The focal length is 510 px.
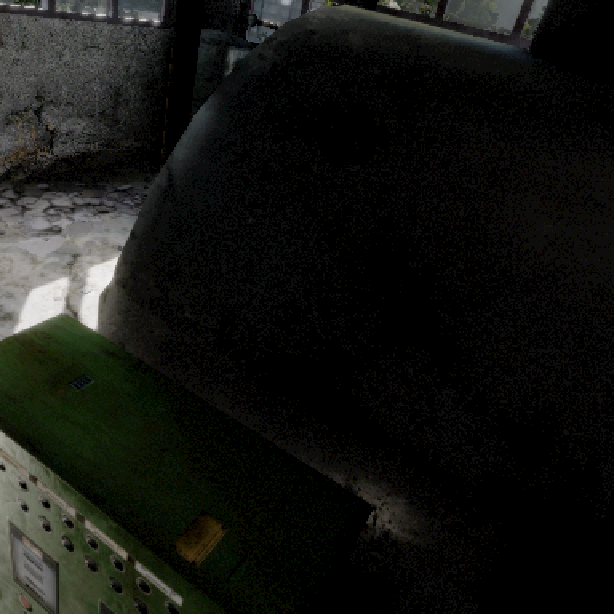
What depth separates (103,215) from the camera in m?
8.16

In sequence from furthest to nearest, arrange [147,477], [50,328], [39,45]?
[39,45]
[50,328]
[147,477]

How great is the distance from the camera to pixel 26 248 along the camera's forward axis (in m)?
6.81

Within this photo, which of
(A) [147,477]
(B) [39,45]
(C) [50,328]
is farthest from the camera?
(B) [39,45]

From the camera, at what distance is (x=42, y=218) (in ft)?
24.8

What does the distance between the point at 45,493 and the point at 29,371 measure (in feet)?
1.30

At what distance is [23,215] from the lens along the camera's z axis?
7.54m

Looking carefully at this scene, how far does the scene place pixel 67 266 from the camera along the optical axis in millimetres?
6709

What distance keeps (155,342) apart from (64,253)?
5.67m

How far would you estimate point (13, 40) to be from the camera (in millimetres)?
7424

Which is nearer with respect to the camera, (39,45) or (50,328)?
(50,328)

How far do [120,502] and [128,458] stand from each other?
15 cm

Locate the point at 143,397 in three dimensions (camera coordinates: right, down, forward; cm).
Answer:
(-56, 30, 173)

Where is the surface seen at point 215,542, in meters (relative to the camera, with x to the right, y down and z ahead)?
(-0.25, 0.61, 1.36)

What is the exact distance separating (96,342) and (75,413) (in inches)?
14.2

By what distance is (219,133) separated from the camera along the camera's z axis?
6.81 feet

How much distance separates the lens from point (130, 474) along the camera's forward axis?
4.83 feet

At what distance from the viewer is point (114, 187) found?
917 centimetres

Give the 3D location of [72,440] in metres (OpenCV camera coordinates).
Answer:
(-0.70, 0.39, 1.52)

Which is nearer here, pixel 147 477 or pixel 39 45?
pixel 147 477

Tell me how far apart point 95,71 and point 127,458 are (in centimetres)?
939

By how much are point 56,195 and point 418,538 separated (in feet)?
27.3
